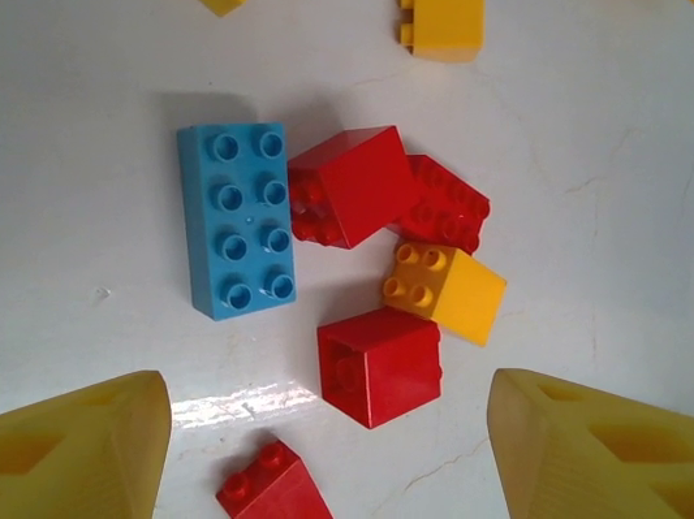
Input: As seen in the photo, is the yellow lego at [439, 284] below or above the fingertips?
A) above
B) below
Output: A
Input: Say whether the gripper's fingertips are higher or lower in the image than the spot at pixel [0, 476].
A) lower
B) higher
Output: B
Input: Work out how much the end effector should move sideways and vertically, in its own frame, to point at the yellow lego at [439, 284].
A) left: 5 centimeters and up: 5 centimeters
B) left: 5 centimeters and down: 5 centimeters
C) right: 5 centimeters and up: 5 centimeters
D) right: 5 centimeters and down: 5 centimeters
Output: D
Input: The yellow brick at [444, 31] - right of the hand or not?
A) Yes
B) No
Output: A
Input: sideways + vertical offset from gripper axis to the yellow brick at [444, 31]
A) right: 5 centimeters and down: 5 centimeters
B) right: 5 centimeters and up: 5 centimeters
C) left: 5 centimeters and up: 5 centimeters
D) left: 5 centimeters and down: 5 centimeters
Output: B
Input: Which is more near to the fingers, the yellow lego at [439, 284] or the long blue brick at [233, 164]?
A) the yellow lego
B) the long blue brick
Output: B
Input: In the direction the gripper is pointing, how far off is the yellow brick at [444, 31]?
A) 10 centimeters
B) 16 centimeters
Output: B
